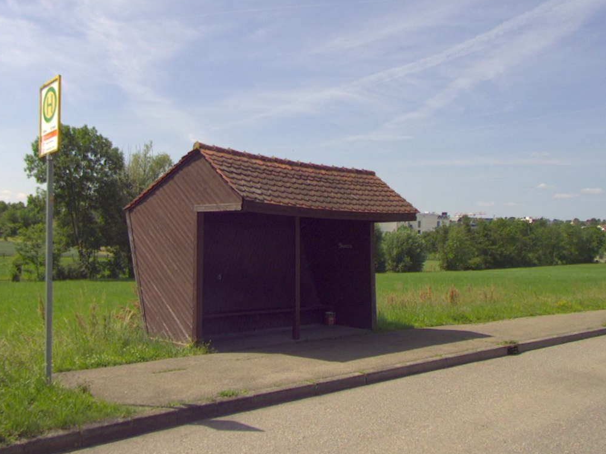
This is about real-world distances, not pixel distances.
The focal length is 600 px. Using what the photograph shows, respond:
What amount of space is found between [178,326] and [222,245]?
2.79 metres

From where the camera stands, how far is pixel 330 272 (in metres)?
13.2

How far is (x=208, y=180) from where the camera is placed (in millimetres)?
8944

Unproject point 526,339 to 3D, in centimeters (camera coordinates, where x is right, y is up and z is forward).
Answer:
(396, -196, 1147)

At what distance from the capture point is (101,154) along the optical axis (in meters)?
74.1

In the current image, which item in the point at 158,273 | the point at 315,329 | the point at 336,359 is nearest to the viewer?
the point at 336,359

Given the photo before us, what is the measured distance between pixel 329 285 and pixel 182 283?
4636 millimetres

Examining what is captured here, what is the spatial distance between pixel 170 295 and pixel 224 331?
6.24 ft

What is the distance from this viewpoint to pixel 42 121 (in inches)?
223

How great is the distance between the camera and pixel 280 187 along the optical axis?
945 centimetres

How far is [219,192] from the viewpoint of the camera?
28.9 feet

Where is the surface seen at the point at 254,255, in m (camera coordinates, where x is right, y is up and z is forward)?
(-1.00, -0.57, 12.39)

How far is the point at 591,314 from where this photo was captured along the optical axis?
1718 cm

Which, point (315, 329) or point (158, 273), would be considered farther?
point (315, 329)

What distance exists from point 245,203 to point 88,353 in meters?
2.98

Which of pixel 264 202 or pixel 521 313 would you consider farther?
pixel 521 313

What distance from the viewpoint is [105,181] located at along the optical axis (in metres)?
72.4

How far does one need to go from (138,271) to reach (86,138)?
67055mm

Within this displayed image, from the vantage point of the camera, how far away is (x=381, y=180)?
1230cm

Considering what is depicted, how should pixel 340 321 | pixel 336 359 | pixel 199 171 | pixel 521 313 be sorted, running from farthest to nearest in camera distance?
pixel 521 313 → pixel 340 321 → pixel 199 171 → pixel 336 359

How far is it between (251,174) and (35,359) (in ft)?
13.5

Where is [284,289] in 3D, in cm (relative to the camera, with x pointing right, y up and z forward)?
(-40, -126, 1267)

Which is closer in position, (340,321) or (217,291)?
(217,291)
